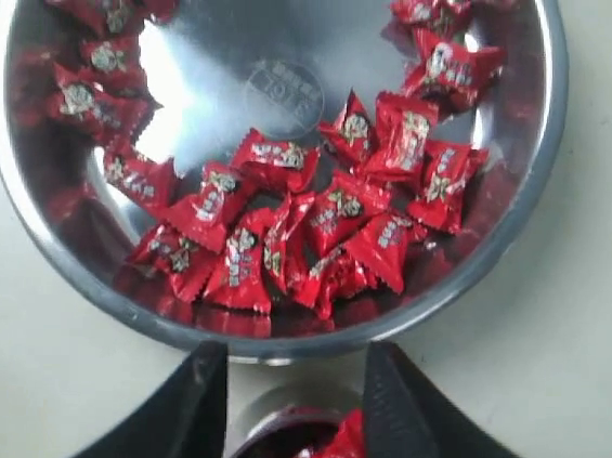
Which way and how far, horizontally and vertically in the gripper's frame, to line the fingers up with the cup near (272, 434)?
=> left by 0.8 cm, then down by 3.8 cm
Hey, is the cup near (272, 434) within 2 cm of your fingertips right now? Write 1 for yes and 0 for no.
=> 0
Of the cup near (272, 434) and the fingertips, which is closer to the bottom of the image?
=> the cup near (272, 434)
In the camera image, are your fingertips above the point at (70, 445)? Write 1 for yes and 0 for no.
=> 1
